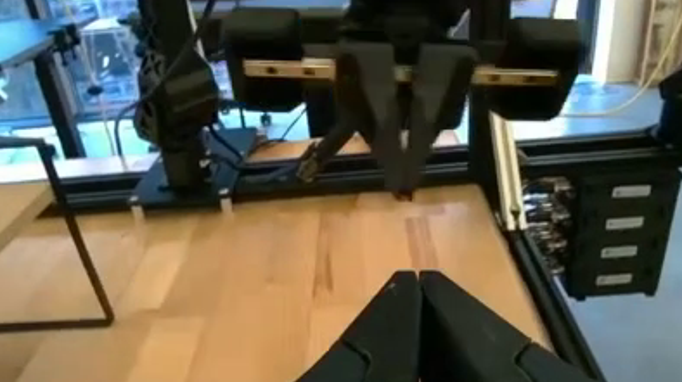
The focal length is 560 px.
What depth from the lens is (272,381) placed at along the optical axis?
0.430 metres

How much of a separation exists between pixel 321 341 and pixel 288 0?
2.495 ft

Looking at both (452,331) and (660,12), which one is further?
(660,12)

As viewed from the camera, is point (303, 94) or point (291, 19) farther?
point (303, 94)

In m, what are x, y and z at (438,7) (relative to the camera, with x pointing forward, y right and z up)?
(0.295, 0.052, 0.097)

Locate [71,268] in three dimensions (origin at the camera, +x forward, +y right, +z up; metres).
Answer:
(0.596, -0.283, -0.082)

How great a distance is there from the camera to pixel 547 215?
70.0 centimetres

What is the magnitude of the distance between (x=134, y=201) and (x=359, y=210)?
0.270 m

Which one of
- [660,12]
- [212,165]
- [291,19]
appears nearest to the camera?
[291,19]

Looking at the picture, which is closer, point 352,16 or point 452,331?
point 452,331

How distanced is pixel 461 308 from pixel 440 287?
11 mm

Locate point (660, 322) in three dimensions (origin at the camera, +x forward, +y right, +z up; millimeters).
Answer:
(1589, 934, -385)

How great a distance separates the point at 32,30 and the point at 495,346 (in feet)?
8.464

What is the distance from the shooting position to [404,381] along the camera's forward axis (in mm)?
64

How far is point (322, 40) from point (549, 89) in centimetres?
12.9

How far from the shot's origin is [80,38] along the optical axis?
7.528 feet

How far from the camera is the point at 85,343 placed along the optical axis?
0.489 meters

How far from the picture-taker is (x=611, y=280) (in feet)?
2.348

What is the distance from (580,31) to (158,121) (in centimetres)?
47.9

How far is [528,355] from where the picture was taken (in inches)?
2.75

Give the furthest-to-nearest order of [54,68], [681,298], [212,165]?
[54,68] > [681,298] > [212,165]

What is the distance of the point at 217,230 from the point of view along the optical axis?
63.6 centimetres

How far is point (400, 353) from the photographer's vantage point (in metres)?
0.071
